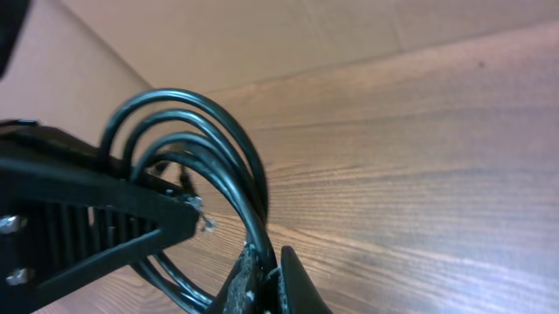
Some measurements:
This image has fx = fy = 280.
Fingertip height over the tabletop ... 29.3 cm
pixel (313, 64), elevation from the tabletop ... 1.6 cm
